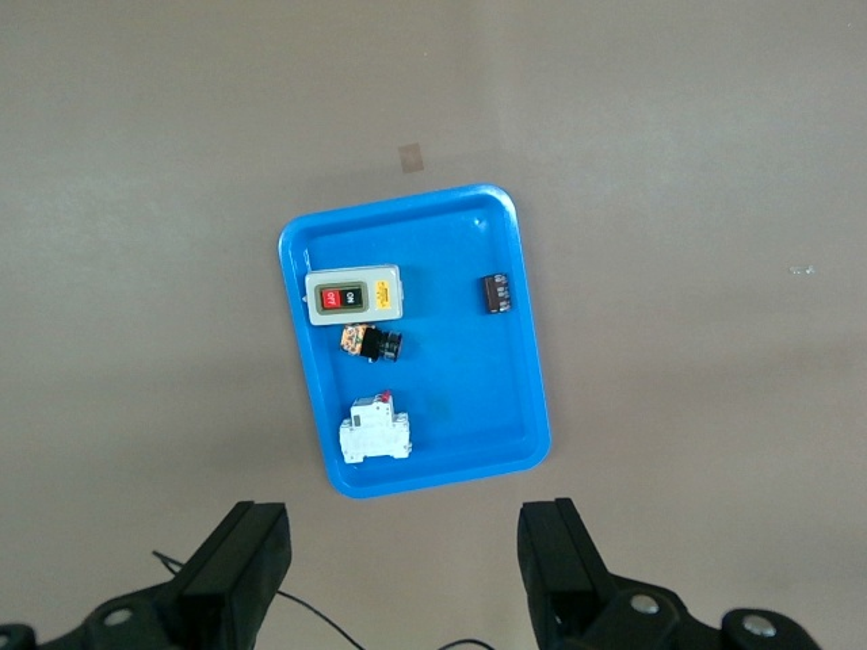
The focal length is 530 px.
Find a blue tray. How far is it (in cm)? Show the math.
Position in the image: (465, 378)
Opposite edges: (391, 201), (443, 484)
Apparent size = √((443 - 391)² + (484 - 201)²) = 288 px
True size ≈ 33.4 cm
Depth = focal length · true size / apparent size = 530 · 33.4 / 288 = 61.5 cm
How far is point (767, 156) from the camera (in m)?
0.59
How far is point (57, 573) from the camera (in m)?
0.66
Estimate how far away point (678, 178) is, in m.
0.60
